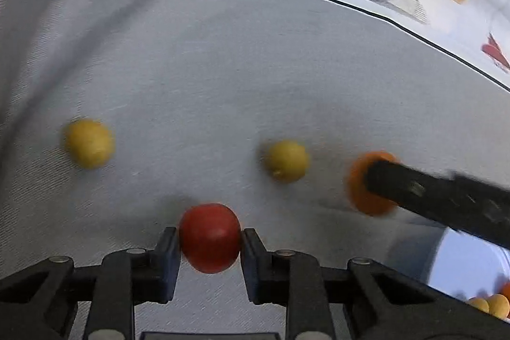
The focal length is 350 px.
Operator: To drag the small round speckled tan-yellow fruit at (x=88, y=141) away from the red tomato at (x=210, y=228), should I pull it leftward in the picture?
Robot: yes
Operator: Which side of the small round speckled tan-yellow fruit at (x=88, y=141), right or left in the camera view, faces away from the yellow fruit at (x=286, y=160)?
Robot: left
